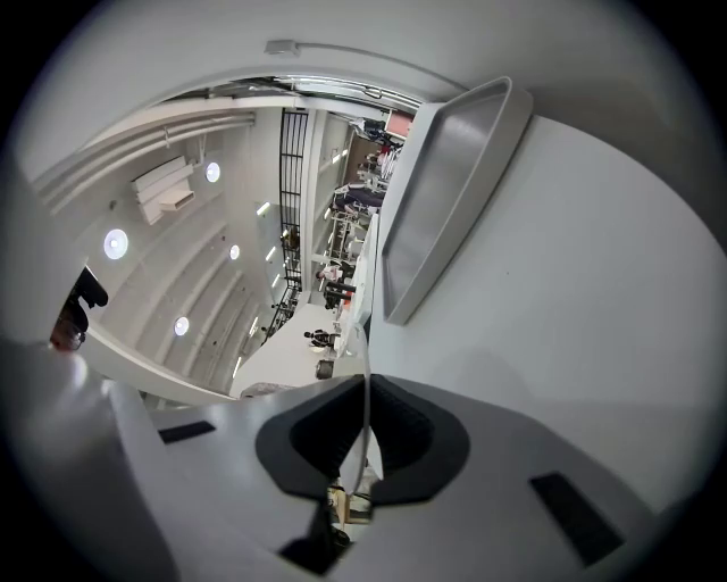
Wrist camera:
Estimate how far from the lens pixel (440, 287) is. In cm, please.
19.2 cm.
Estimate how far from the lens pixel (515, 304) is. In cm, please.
9.5 cm.
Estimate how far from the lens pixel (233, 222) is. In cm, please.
393.4 cm.
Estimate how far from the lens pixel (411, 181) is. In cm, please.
29.1 cm.
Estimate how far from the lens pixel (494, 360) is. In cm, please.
10.1 cm.
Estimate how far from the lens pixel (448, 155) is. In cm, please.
19.2 cm.
